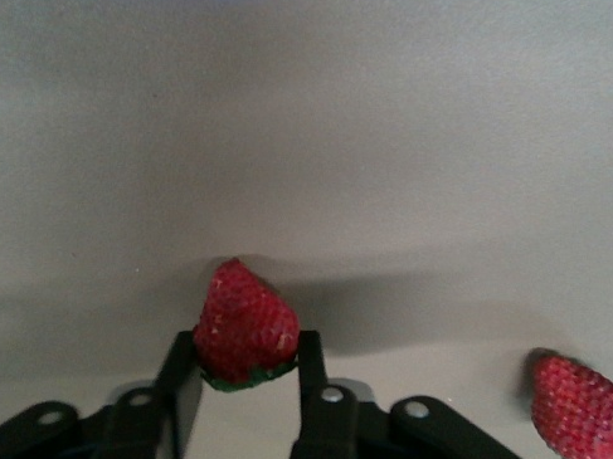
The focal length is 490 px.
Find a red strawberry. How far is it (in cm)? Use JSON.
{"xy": [584, 420], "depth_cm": 15.6}
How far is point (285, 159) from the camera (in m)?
0.14
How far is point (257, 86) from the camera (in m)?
0.13
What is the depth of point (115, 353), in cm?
16.5
